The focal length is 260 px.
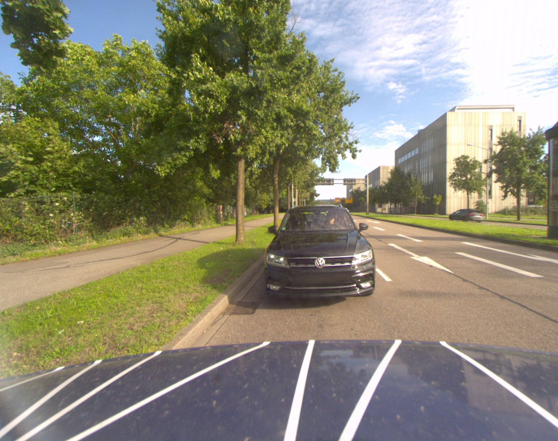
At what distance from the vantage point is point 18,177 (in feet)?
31.9

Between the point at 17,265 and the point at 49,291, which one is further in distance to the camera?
the point at 17,265

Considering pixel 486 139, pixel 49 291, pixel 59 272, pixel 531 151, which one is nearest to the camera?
pixel 49 291

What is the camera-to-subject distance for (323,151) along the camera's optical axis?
16.3 m

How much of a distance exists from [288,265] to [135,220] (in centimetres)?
1086

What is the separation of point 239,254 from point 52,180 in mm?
7736

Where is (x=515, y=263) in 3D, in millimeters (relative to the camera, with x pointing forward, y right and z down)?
(6291, 6566, 1209)

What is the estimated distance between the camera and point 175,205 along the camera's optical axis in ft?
53.2

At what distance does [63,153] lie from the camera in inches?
422

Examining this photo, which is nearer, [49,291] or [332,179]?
[49,291]

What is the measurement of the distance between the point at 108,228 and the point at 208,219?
31.1ft

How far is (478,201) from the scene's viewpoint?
1914 inches

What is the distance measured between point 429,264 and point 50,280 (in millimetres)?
9058

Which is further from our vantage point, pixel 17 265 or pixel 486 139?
pixel 486 139

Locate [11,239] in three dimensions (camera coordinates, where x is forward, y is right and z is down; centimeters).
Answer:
(799, -713, 50)

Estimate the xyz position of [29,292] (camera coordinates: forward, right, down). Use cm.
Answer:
(549, -458, 133)

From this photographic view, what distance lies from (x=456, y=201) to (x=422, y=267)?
59.2 meters

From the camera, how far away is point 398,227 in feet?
61.0

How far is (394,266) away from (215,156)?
29.9 feet

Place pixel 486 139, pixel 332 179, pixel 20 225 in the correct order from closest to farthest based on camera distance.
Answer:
pixel 20 225 < pixel 332 179 < pixel 486 139

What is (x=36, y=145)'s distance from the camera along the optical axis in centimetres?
1246

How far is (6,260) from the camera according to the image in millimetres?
7593

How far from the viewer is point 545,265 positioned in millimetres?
5990
